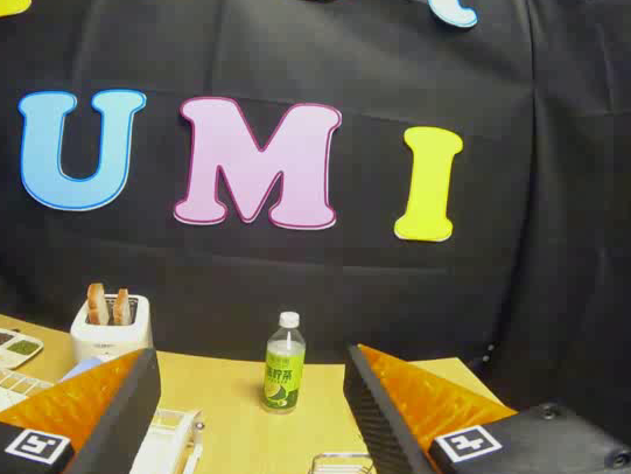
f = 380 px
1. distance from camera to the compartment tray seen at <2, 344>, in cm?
54.4
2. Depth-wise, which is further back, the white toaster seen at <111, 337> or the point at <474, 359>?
point at <474, 359>
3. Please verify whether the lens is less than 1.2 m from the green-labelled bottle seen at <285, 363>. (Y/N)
Y
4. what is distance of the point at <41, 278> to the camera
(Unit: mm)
723
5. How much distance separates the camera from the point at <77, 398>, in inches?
3.7
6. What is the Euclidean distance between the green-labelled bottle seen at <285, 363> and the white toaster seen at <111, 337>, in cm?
25.8
